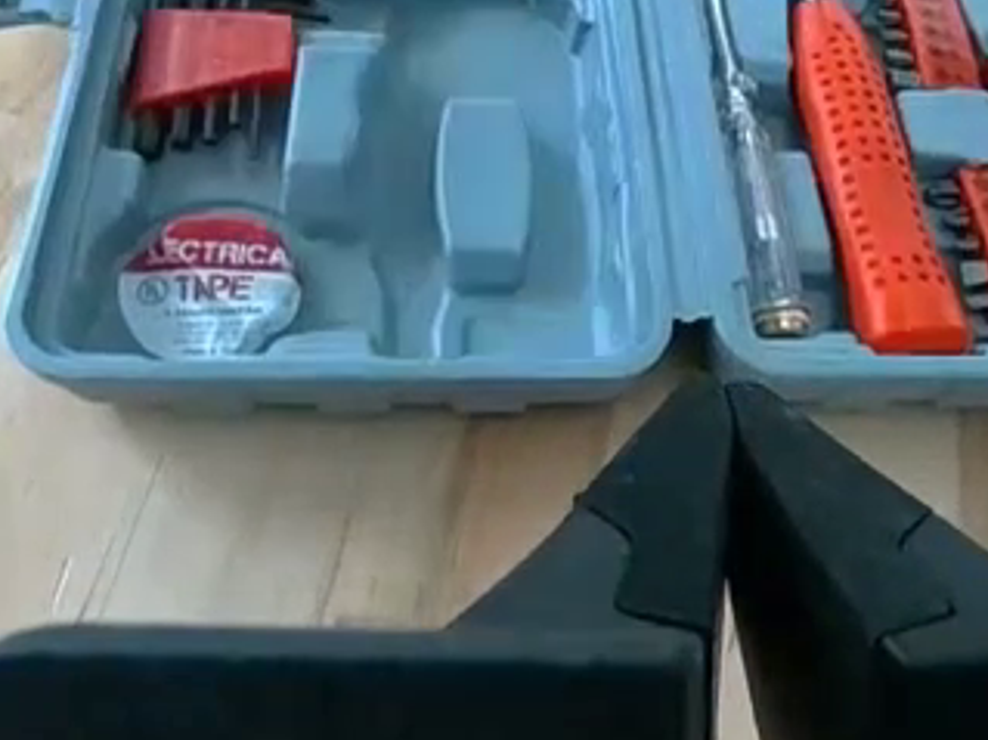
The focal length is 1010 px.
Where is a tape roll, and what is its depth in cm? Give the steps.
Pixel: (215, 286)
Edges: (119, 284), (298, 284)
Size in the image = 298 - 119 = 179 px
True size ≈ 3.4 cm
Depth = focal length × true size / size in the image = 1010 × 3.4 / 179 = 19.2 cm
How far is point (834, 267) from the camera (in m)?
0.219
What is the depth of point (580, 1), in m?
0.259
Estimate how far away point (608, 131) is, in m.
0.234
